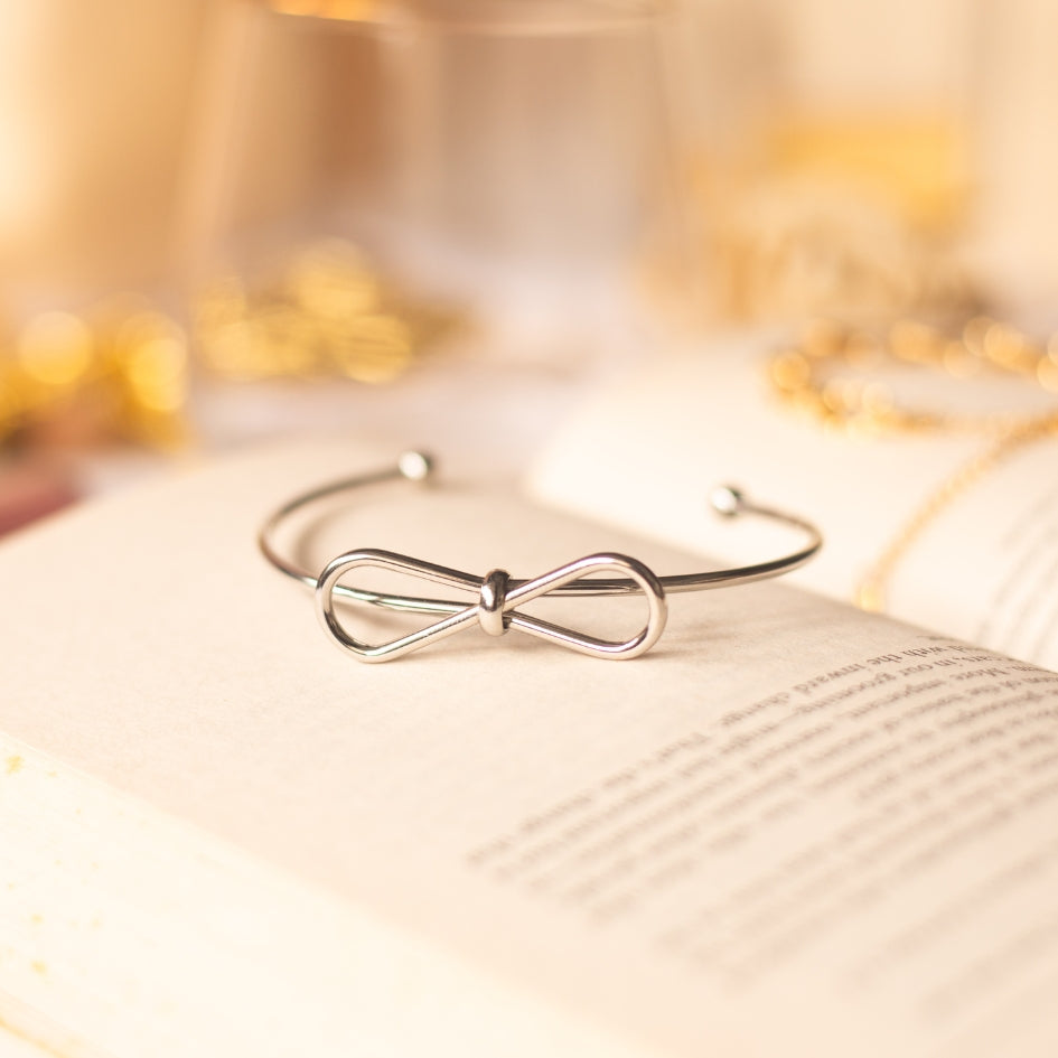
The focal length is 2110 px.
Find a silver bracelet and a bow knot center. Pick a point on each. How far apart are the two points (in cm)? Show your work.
Silver bracelet: at (513, 590), depth ≈ 22.2 cm
Bow knot center: at (494, 602), depth ≈ 22.1 cm
Difference in the image plane ≈ 0.2 cm
Depth difference = 22.2 − 22.1 = 0.1 cm
Distance = √(difference in the image plane² + depth difference²) = √(0.2² + 0.1²) = 0.2 cm
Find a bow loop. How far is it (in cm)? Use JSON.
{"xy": [490, 604], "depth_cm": 22.1}
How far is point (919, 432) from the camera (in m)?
0.289
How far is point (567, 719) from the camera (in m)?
0.211
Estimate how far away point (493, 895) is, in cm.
18.7
